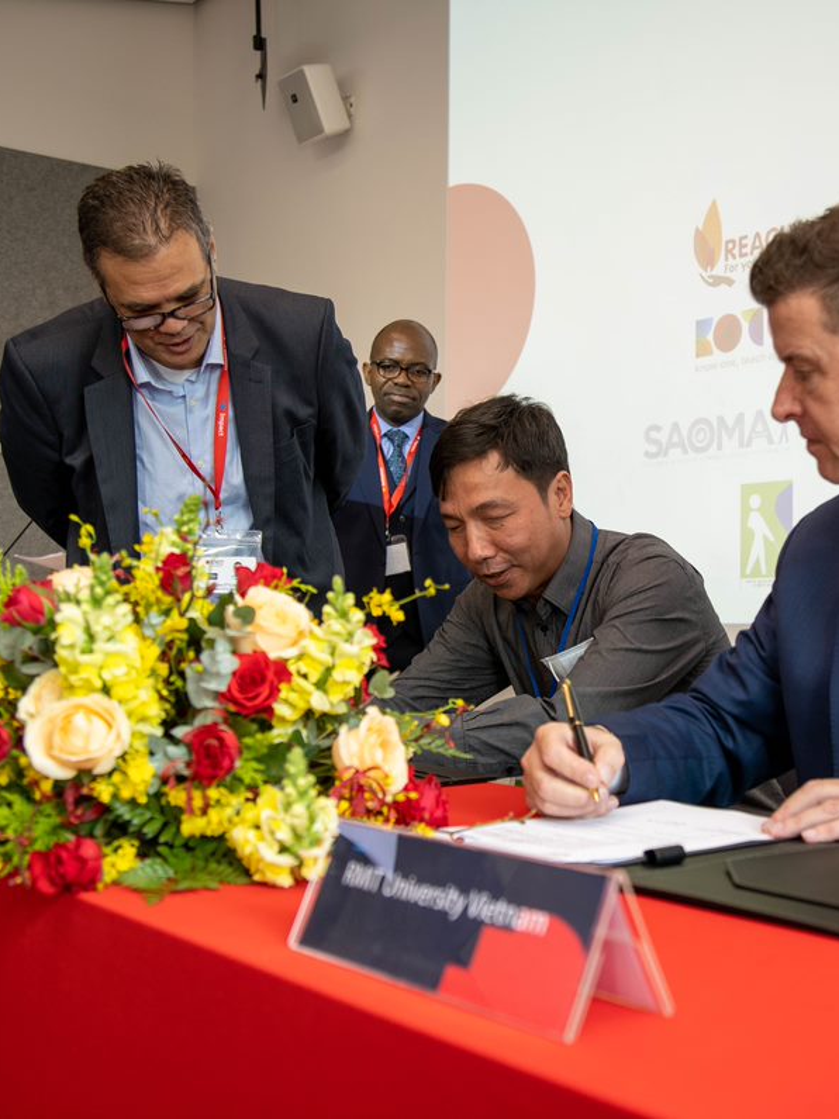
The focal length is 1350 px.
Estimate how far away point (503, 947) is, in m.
0.74
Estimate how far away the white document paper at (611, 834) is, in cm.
121.5
